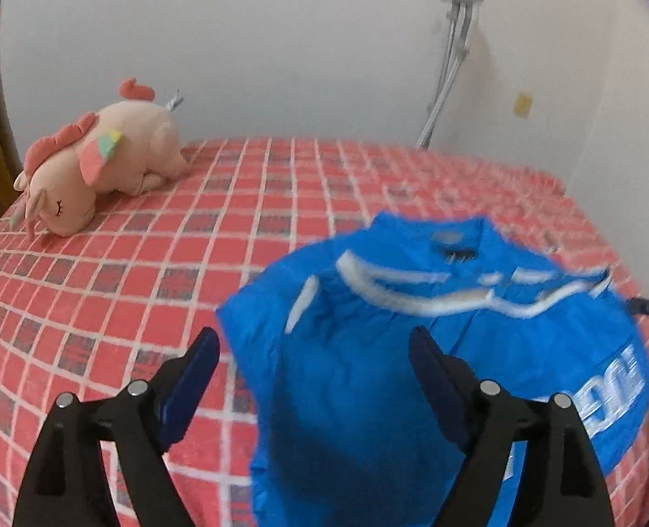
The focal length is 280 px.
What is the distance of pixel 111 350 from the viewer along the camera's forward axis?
7.72 inches

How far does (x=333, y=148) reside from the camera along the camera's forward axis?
53.2 centimetres

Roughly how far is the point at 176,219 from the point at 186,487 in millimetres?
309

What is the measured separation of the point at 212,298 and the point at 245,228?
0.11m

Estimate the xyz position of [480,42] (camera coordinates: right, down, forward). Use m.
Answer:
(0.551, -0.759, 0.640)

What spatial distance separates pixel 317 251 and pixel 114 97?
1.02 meters

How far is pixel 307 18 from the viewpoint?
0.61m

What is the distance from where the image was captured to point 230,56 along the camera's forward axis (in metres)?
0.67

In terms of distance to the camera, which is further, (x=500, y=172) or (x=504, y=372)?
(x=500, y=172)

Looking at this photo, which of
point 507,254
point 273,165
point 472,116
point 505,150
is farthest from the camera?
point 505,150

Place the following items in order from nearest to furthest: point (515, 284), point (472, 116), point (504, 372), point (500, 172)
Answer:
point (504, 372), point (515, 284), point (500, 172), point (472, 116)

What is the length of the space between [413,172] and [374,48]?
53.5 centimetres

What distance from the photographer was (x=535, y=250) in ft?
1.21

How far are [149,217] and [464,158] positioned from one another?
2.215 feet

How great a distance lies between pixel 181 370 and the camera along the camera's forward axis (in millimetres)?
78

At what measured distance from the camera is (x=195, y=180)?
408mm

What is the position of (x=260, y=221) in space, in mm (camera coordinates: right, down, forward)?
(-80, -52, 344)

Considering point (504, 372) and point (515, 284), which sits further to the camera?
point (515, 284)

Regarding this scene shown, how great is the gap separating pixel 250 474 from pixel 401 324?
0.549 ft

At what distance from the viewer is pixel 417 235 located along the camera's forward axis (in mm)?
314

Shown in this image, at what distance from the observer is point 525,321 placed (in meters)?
0.25

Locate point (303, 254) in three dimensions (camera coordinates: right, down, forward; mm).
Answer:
(-20, -9, 277)

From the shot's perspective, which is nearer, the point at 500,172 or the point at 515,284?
the point at 515,284
